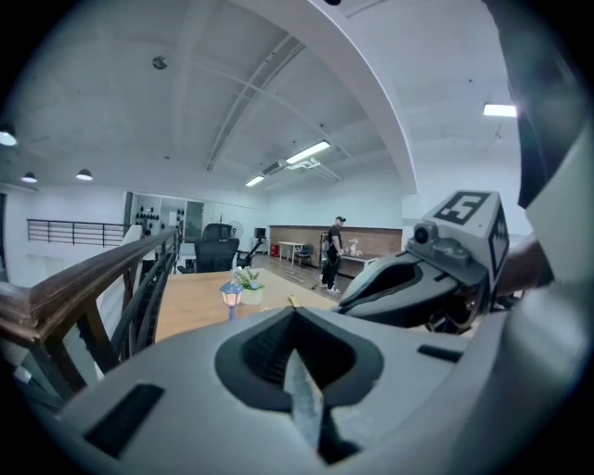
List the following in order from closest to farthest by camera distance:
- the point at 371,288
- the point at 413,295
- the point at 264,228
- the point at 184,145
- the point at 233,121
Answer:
the point at 413,295 < the point at 371,288 < the point at 233,121 < the point at 184,145 < the point at 264,228

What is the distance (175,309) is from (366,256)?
3270 millimetres

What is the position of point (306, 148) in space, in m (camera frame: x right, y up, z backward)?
(0.225, 1.815, -2.568)

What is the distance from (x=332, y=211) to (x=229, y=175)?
4203mm

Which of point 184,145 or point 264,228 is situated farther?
point 264,228

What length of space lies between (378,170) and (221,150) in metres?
4.180

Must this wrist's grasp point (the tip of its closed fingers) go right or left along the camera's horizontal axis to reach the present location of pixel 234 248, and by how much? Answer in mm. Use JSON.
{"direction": "left", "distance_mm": 688}

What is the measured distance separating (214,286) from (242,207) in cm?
517.3

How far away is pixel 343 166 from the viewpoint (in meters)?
3.640

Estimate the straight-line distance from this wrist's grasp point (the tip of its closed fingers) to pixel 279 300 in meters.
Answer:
0.663

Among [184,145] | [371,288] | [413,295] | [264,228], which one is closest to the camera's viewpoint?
[413,295]

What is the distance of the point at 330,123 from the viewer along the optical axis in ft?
7.472

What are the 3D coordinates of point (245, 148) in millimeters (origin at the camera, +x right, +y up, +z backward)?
(-1418, 2508, -3431)

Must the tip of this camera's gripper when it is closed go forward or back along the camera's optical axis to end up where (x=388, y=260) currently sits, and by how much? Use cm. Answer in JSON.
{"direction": "forward", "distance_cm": 2.9}

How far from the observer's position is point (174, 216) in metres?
4.566

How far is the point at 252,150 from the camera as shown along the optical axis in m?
3.525

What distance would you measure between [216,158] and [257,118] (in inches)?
80.45

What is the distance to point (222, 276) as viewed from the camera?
93.0 cm

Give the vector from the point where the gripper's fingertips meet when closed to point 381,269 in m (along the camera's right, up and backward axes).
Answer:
(0.081, 0.020, -0.019)

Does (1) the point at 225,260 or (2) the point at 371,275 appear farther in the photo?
(1) the point at 225,260

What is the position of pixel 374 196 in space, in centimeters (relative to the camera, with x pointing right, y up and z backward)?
(195.9, 102.8, -313.0)

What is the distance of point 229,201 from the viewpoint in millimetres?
5126

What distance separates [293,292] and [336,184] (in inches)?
149.27

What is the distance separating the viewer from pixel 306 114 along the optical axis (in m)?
2.144

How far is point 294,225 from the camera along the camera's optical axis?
506.1 cm

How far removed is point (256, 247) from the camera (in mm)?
2821

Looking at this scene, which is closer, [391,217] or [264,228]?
[391,217]
